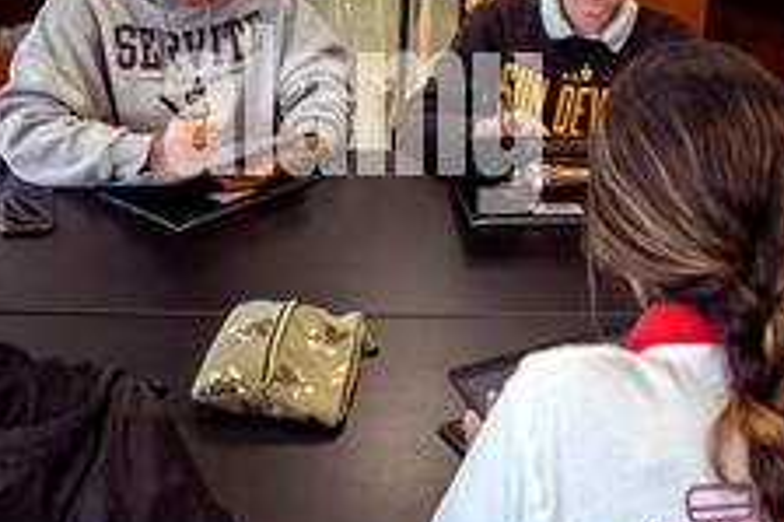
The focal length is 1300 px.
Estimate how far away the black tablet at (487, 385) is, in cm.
140.2
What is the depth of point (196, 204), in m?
1.85
